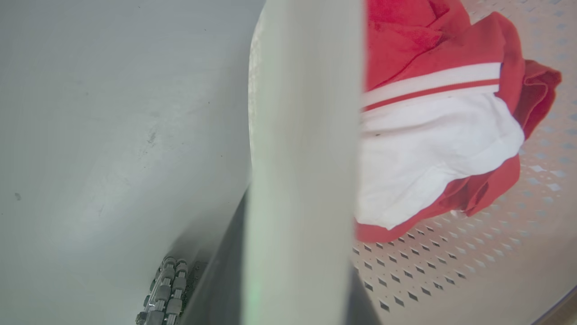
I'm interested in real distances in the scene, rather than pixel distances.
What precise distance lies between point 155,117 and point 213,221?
0.698ft

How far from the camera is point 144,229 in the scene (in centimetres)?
38.2

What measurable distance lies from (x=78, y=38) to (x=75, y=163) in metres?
0.181

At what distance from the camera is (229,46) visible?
333 mm

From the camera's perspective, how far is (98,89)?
0.307 m

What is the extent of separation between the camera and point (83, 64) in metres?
0.294

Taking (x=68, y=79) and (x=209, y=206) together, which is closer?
(x=68, y=79)

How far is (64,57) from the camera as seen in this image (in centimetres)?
28.3

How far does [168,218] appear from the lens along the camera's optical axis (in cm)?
39.0

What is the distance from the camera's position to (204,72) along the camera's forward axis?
0.336 m

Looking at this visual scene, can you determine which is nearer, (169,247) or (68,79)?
(68,79)

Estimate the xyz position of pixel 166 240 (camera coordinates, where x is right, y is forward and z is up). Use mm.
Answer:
(-223, 400, -155)

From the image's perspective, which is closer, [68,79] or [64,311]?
[68,79]

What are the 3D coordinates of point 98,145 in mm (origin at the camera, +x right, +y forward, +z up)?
(-286, 325, 16)

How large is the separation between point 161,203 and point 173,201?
1.9cm

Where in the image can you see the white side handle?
(302, 112)

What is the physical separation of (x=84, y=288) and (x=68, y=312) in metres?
0.070

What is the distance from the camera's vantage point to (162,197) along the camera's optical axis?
37.5cm
